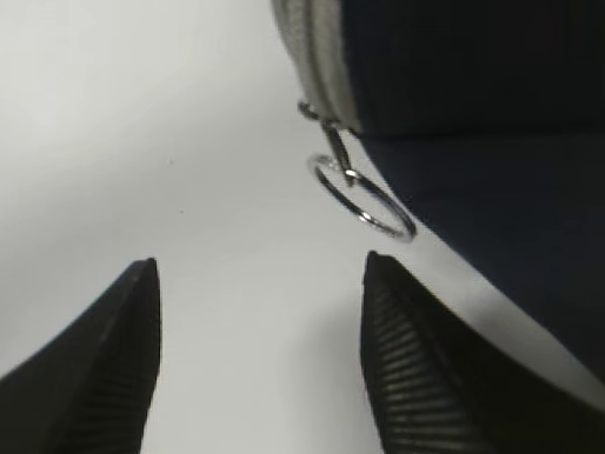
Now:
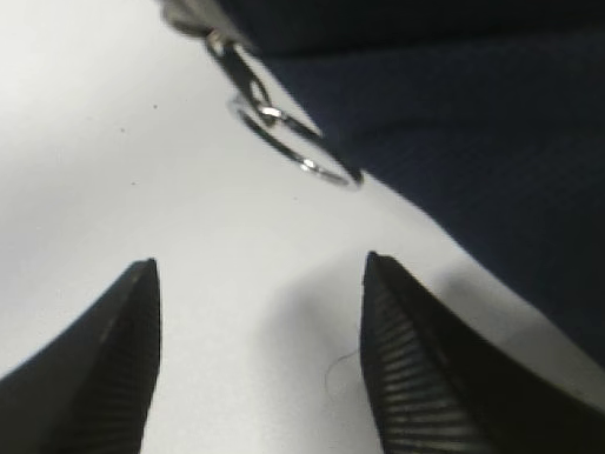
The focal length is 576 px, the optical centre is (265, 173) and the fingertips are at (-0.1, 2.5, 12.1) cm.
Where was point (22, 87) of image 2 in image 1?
[72, 120]
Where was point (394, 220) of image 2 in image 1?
[440, 270]
